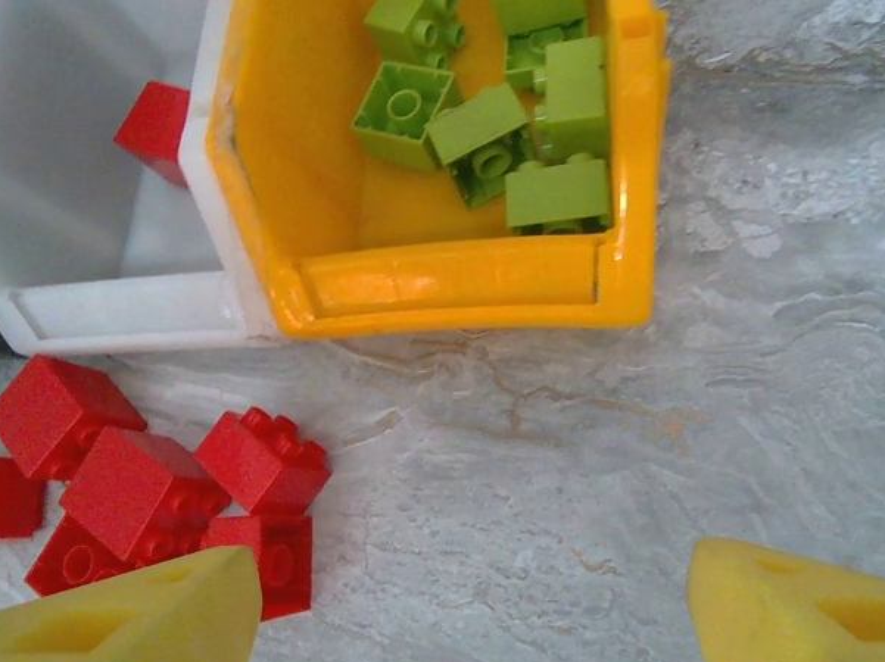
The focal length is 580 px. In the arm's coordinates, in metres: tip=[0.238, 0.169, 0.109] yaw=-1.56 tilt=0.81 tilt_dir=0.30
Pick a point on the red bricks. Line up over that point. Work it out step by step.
Red bricks: pixel (134, 486)
Spot straight below the gripper: (563, 559)
Gap right in the picture ≈ -0.138 m
Gap up in the picture ≈ 0.026 m
Picture right, in the arm's axes = (cos(yaw), sin(yaw)) = (cos(-1.56), sin(-1.56)) = (0.011, -1.000)
Picture up, in the arm's axes = (-sin(yaw), cos(yaw)) = (1.000, 0.011)
Move = gap right × picture right + gap up × picture up = -0.138 × (0.011, -1.000) + 0.026 × (1.000, 0.011) = (0.024, 0.138) m
Goal = tip + move = (0.238, 0.169) + (0.024, 0.138) = (0.262, 0.307) m
Length of the move = √(0.024² + 0.138²) = 0.140 m
Lined up before the move (within 0.02 m)? 0.140 ≥ 0.02, so no
